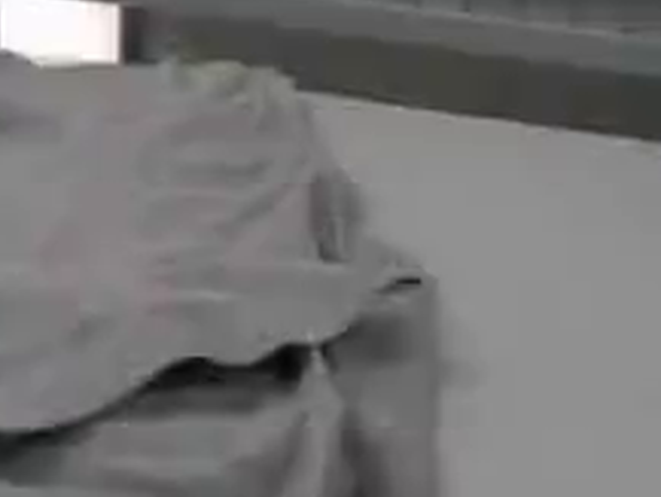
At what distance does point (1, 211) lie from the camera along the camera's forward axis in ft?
1.324

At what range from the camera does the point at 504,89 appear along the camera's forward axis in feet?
4.761

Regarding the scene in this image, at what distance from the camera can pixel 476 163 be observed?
51.6 cm

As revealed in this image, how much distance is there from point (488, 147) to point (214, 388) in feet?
0.915

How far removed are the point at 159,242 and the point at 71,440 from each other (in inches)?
5.04

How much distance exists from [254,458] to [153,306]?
0.270 feet

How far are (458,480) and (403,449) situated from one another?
0.057 ft

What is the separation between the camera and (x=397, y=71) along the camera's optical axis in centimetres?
147.0

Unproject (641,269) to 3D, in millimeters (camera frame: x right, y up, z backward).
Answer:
(126, -9, -419)

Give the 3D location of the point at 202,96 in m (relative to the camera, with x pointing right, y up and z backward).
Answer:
(-0.069, 0.080, -0.541)

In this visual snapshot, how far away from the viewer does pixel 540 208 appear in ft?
1.536

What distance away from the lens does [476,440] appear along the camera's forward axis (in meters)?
0.298

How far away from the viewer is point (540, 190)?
48.9cm

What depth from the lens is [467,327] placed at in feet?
1.183

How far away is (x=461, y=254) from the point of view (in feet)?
1.359

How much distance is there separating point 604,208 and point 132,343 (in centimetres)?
25.5

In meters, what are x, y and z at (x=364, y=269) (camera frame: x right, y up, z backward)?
(0.011, -0.008, -0.368)

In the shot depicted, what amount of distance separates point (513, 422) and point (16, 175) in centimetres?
24.8
